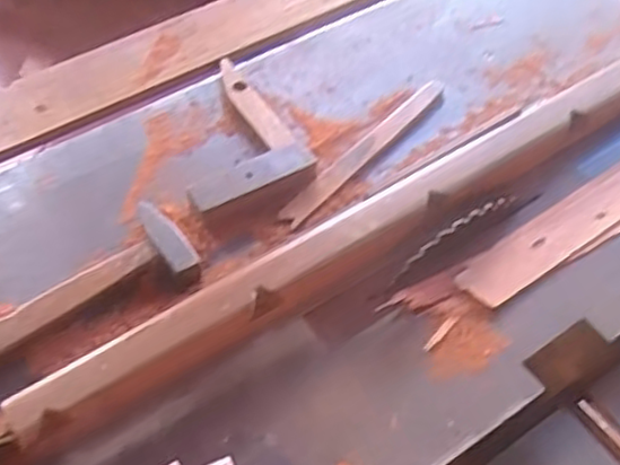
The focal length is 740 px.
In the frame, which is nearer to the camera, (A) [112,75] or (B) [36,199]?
(B) [36,199]

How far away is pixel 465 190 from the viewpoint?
0.72 meters

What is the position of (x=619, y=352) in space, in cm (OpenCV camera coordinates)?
(28.8, 11.2, 69.7)

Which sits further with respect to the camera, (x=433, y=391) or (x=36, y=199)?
(x=36, y=199)

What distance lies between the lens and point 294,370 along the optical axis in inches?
25.07

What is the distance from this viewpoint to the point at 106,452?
1.948ft

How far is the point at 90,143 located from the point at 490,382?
1.571ft

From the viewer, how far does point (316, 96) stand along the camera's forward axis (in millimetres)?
842

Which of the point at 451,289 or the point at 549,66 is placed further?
the point at 549,66

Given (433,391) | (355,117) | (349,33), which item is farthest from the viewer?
(349,33)

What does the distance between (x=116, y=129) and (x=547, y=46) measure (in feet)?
1.70

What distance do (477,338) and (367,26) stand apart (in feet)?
1.46

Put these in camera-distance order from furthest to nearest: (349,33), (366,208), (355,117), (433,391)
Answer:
(349,33) > (355,117) > (366,208) > (433,391)

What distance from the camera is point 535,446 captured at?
2.110ft

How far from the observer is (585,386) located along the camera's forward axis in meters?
0.68

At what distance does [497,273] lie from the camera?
69.4 cm

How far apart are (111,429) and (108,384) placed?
0.04 m

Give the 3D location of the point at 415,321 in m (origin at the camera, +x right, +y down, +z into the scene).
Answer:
(0.094, 0.079, 0.668)

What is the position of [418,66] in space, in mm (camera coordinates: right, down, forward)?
(127, -196, 876)

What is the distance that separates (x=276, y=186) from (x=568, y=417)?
0.34 m

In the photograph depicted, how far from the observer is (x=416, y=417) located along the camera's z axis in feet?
2.01

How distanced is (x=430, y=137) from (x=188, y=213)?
10.93 inches

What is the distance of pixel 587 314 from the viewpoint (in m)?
0.68
